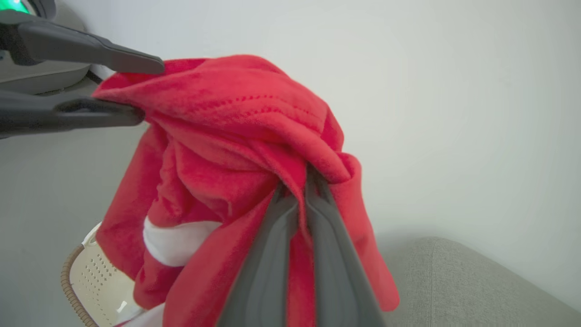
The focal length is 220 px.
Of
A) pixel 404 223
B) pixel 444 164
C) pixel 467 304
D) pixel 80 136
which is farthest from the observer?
pixel 80 136

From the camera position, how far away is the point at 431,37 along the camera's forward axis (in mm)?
345

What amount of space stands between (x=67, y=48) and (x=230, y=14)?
1.632 ft

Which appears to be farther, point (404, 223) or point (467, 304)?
point (404, 223)

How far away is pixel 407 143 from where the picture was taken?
1.429ft

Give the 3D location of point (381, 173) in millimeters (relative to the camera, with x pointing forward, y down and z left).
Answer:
(490, 21, -199)

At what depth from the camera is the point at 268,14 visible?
46.5 cm

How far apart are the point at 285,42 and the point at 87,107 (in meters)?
0.45

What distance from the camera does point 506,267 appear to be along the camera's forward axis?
1.412 feet

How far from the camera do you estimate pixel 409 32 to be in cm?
35.7

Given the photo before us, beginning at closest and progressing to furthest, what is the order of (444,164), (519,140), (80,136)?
1. (519,140)
2. (444,164)
3. (80,136)

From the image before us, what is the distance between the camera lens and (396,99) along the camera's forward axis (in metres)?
0.41

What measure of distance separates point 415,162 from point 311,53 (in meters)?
0.30

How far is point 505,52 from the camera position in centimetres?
30.5

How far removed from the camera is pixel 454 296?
311 mm

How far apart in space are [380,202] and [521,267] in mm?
290

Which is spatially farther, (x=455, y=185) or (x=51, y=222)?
(x=51, y=222)

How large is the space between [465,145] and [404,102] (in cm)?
12.8

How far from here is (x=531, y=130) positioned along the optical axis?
12.82 inches

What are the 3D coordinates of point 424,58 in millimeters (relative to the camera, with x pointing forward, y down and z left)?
(363, -173, -219)

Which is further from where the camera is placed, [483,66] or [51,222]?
[51,222]

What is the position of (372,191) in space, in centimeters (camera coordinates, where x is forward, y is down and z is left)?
(52.2, 6.5, -19.0)

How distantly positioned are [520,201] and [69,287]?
2.470 ft
